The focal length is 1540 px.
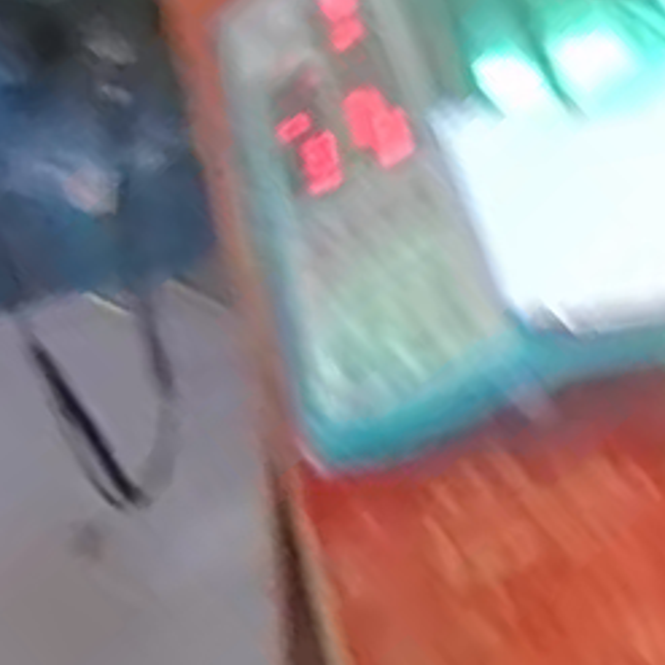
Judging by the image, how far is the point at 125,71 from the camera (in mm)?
1388

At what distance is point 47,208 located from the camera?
4.919ft

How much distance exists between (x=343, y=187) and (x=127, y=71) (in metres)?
0.735

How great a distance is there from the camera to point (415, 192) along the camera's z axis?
2.233 feet

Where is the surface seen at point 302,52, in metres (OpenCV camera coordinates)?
(-0.014, -0.137, 0.753)

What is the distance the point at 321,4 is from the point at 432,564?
294 mm

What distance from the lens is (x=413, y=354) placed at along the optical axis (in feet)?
2.078

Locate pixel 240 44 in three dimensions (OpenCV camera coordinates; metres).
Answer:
(-0.046, -0.146, 0.782)

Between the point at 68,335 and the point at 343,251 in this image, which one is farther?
the point at 68,335

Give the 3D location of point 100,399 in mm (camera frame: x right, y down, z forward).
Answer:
(-240, 70, 1636)

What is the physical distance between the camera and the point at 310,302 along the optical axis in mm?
642

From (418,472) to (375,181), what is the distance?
137 millimetres

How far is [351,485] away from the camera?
638 millimetres

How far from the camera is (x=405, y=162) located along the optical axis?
2.267 feet

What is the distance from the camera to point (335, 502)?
0.638 m

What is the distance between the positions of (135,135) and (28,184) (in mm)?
119

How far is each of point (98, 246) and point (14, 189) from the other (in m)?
0.107

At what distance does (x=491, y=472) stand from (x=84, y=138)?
0.884 meters

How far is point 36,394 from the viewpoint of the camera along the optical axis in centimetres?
178.9
